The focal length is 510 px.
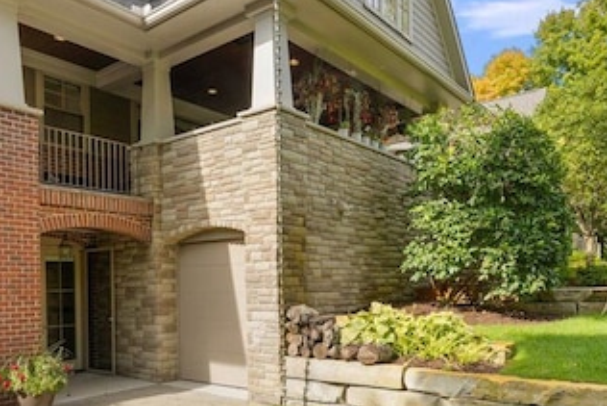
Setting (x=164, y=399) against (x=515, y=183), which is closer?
(x=164, y=399)

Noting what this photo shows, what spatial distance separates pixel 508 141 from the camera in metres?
8.63

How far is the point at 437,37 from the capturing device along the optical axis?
44.8 ft

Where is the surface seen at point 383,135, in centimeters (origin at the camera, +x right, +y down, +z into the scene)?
(148, -119, 1009)

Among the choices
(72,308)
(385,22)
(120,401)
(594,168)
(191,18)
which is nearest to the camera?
(120,401)

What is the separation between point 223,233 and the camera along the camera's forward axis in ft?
24.8

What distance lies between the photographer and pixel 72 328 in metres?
8.96

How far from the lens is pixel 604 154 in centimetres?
1455

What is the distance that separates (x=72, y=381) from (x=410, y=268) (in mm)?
6006

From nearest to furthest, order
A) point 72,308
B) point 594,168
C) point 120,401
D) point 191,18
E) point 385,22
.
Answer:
point 120,401
point 191,18
point 72,308
point 385,22
point 594,168

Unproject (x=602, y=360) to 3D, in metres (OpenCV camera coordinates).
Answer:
(2.99, 1.61, 5.10)

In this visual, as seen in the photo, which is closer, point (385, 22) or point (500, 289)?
point (500, 289)

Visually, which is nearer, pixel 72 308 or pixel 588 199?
pixel 72 308

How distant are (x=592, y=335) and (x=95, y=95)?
9031 mm

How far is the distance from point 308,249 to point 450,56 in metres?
8.92

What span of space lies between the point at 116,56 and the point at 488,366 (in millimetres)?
7089

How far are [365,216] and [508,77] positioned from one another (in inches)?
1019

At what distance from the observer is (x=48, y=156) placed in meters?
8.51

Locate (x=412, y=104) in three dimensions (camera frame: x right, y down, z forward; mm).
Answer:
(2426, -2109, 12240)

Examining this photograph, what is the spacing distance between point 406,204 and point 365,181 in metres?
1.38

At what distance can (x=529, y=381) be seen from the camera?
4303mm

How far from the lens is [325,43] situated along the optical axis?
8.98 metres

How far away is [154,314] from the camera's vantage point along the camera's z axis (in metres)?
7.90
